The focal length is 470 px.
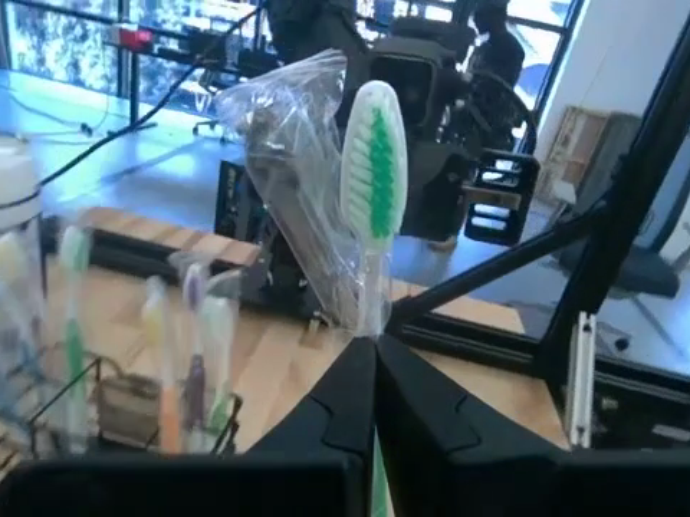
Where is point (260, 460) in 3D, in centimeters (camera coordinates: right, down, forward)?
(-0.6, 1.5, 3.5)

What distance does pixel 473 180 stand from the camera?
0.28 metres

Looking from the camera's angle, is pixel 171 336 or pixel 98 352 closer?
pixel 171 336

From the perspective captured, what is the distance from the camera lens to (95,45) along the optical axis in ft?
13.60

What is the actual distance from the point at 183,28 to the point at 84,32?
3.380 ft

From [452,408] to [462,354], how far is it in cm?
55.8

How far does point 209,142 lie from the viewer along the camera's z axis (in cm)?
436.5

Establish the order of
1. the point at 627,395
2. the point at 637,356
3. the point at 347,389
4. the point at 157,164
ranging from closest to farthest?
the point at 347,389 < the point at 627,395 < the point at 637,356 < the point at 157,164

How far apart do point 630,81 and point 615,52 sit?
25.7 cm

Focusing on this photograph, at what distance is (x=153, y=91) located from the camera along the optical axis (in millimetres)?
4128

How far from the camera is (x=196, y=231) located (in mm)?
789

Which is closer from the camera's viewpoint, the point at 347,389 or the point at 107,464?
the point at 107,464

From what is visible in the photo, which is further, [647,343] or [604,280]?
[647,343]

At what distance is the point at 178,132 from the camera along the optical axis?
4.39 metres

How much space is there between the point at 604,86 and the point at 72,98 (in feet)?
15.63

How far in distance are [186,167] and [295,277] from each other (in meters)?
3.39

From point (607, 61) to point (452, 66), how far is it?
4242 mm

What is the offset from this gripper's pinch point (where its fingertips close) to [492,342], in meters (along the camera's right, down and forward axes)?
(0.190, 0.093, 0.520)

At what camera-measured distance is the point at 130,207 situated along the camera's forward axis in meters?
2.82

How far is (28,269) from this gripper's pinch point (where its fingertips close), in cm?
28.5

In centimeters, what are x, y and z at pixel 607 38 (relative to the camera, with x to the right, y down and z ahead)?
(205.3, -172.9, 367.8)

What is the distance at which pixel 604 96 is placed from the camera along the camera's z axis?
150.46 inches

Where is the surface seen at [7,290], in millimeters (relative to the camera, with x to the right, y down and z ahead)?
(-208, 20, 279)

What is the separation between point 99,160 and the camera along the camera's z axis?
11.292ft

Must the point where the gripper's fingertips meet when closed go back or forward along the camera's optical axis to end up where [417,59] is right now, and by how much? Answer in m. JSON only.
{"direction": "forward", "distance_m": 0.173}

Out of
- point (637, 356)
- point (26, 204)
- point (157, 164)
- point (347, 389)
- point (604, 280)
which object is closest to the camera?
point (347, 389)

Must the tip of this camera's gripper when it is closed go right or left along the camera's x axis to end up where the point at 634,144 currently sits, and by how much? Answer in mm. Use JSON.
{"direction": "right", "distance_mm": 293}
